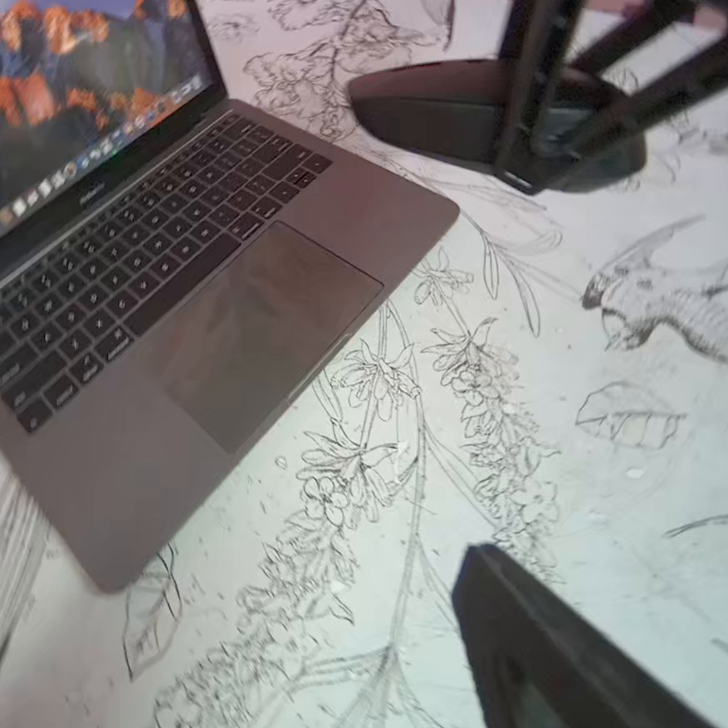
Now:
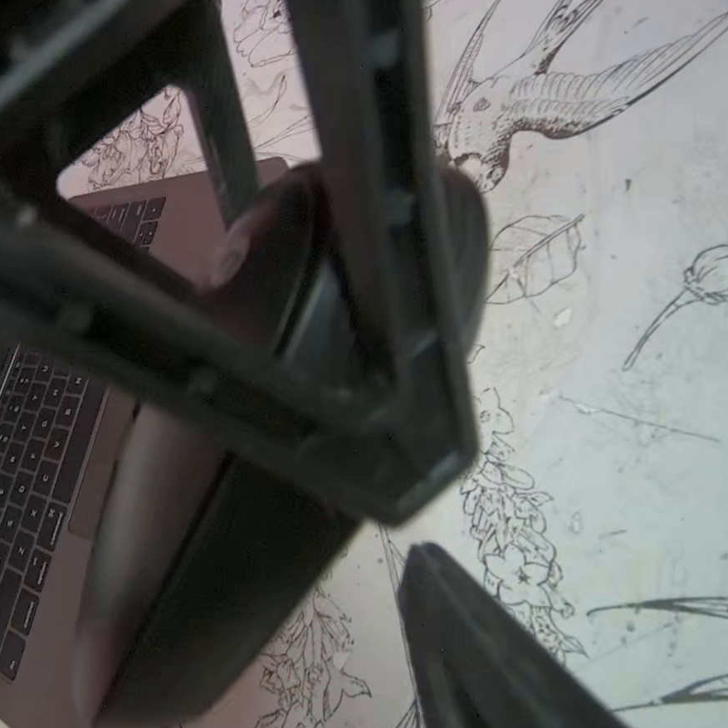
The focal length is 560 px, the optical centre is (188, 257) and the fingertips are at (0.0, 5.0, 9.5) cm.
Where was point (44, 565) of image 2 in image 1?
[94, 368]
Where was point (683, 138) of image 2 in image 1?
out of view
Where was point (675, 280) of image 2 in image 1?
out of view
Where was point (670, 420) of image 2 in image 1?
[681, 588]
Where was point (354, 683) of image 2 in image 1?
[341, 608]
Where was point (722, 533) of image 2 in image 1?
[682, 678]
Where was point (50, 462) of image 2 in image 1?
[131, 295]
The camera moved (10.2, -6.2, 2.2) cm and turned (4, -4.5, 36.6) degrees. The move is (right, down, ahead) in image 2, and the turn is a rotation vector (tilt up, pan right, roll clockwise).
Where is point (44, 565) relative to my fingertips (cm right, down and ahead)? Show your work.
Match in image 1: (94, 368)
Lens distortion: small
With the camera's turn undone = (94, 368) rotated by (-4, 4.5, -36.6) degrees = (232, 427)
Parallax in x = 232 − 44 = 188 px
Pixels from centre = 232 − 188 = 44 px
Depth = (focal length × move right − pixels from centre × move ahead) ÷ parallax = (560 × 10.2 − 44 × 2.2) ÷ 188 = (5712 − 96.8) ÷ 188 = 5615.2 ÷ 188 = 29.9 cm
Right of the camera ≈ -7.6 cm
Down from the camera ≈ 15.5 cm
From the fingertips = (right, down, depth) − fingertips = (-7.6, 15.5, 29.9) − (0.0, 5.0, 9.5) = (-7.6, 10.5, 20.4) cm
Between the fingers? no
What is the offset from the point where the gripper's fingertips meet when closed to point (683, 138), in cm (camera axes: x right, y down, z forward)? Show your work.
Match in image 1: out of view, so can't triangulate
Depth ≈ 22.7 cm
Right of the camera ≈ 20.2 cm
Down from the camera ≈ -4.6 cm
From the fingertips = (right, down, depth) − fingertips = (20.2, -4.6, 22.7) − (0.0, 5.0, 9.5) = (20.2, -9.6, 13.2) cm
Between the fingers? no
